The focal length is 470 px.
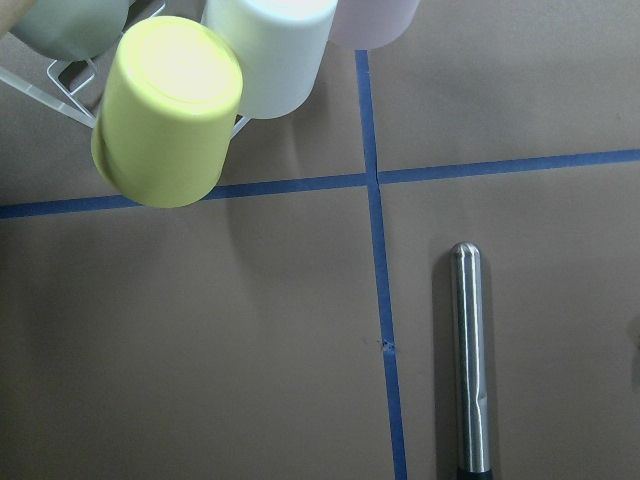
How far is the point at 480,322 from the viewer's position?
0.35 m

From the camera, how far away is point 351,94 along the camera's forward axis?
365mm

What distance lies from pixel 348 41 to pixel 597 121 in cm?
22.6

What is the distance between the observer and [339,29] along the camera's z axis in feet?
0.90

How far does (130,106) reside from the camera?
20.9 centimetres

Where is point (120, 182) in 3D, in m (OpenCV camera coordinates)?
(-0.110, -0.033, 0.256)

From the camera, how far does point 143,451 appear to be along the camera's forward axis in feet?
1.18

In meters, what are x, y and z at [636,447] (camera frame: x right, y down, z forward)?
(0.258, 0.167, 0.376)

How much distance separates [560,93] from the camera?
37.2 cm

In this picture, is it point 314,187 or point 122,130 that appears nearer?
point 122,130

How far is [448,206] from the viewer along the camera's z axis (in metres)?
0.37

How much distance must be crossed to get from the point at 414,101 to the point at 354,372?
219 mm

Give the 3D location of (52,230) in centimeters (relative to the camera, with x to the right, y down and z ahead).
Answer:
(-20.5, -0.9, 35.5)

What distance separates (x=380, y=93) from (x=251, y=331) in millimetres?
212

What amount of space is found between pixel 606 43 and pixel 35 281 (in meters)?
0.49

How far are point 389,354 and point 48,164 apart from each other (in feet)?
0.99

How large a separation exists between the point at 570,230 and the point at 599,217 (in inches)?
1.04

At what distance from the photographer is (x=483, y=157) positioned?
1.212 ft

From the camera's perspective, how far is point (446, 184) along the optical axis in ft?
1.21

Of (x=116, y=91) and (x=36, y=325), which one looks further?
(x=36, y=325)

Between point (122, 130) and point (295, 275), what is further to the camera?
point (295, 275)
